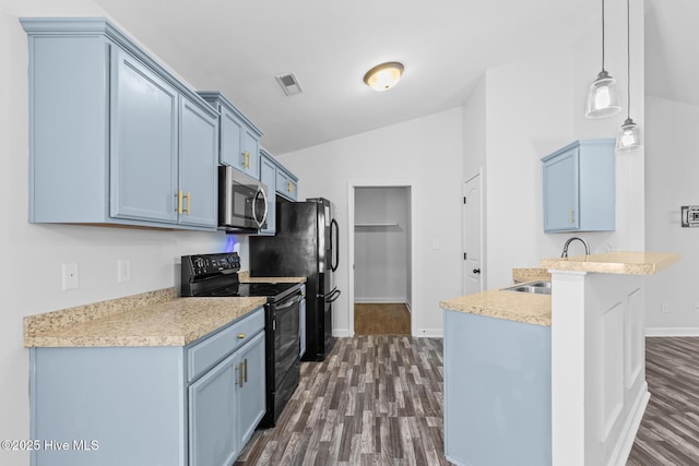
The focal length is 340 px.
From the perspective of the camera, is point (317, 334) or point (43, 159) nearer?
point (43, 159)

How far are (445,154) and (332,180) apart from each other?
5.06 ft

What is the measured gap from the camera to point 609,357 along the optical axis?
5.41 ft

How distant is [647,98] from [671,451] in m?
4.26

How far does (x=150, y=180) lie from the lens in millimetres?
1537

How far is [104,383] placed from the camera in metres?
1.31

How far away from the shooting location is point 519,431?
5.24 feet

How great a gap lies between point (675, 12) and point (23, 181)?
4.77 metres

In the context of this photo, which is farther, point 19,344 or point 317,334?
point 317,334

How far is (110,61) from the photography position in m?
1.32

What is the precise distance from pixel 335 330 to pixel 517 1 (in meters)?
3.92

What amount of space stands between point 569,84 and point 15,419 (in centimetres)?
489

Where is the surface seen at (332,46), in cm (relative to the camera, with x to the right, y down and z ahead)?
(-12, -136, 246)

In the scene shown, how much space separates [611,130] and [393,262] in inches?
171

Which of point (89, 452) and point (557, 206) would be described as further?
point (557, 206)

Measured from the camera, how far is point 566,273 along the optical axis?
1.39 metres

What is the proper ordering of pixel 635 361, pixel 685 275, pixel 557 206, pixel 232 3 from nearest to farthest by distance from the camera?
1. pixel 232 3
2. pixel 635 361
3. pixel 557 206
4. pixel 685 275

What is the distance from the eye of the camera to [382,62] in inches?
114

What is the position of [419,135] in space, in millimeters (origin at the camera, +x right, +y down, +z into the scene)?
(942, -1300, 4527)

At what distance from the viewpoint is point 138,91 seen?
145 cm

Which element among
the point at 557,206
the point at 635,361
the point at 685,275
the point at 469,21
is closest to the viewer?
the point at 635,361

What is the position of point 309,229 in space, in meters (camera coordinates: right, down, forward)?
(-0.42, -0.03, 3.56)

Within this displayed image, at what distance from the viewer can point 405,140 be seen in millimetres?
4543
